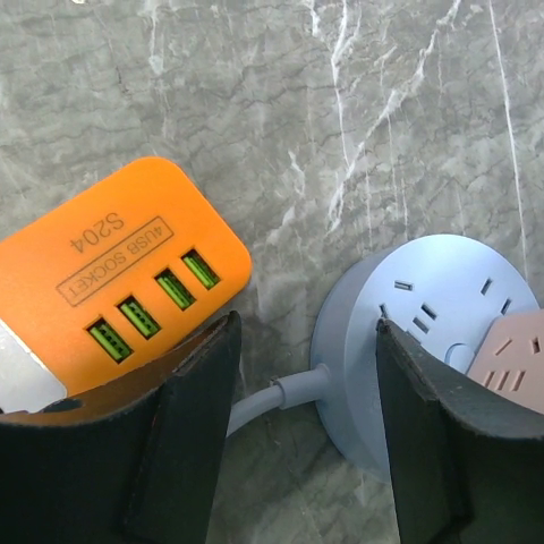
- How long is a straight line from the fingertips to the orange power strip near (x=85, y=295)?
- 2.6 inches
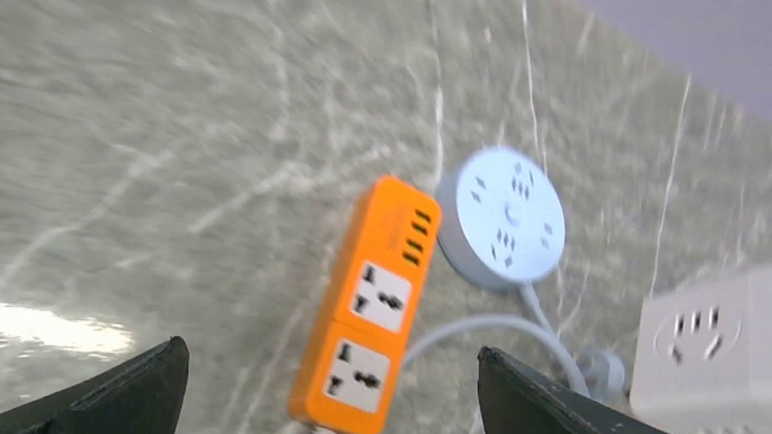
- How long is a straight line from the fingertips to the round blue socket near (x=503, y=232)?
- 9.6 inches
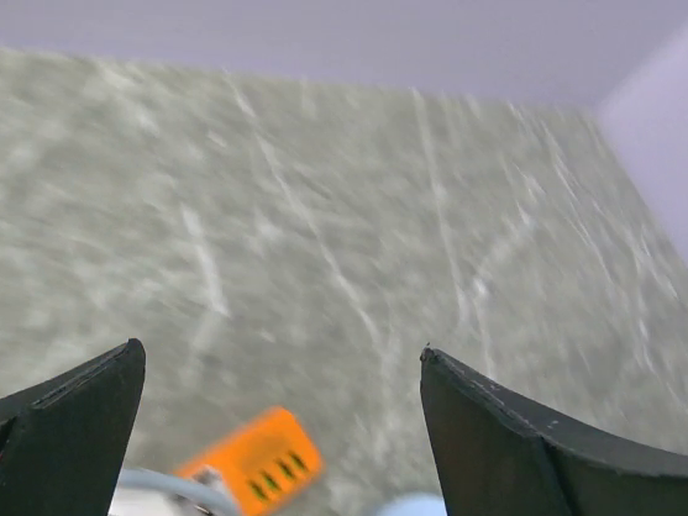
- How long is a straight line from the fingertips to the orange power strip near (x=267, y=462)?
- 6.8 inches
